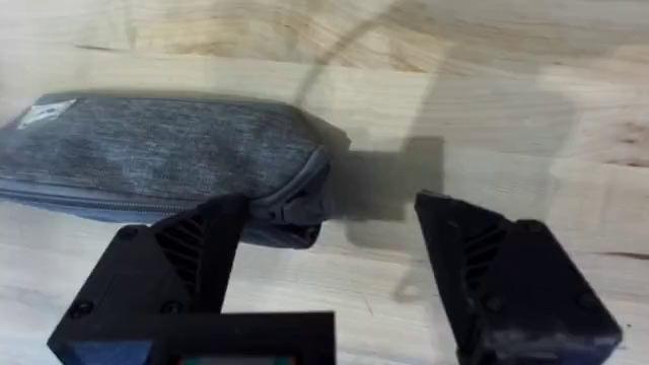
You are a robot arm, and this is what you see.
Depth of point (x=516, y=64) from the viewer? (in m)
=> The camera is separated from point (x=516, y=64) by 0.222 m.
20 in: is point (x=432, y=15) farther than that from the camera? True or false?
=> False
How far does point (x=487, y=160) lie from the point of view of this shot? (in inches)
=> Measured from the camera, point (x=487, y=160) is 9.5 in away.
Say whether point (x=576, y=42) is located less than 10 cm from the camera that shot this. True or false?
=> False
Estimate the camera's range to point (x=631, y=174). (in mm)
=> Seen from the camera, point (x=631, y=174) lies at a depth of 227 mm.
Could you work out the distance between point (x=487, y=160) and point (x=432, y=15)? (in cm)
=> Going straight from point (x=487, y=160) to point (x=432, y=15) covers 9.7 cm.
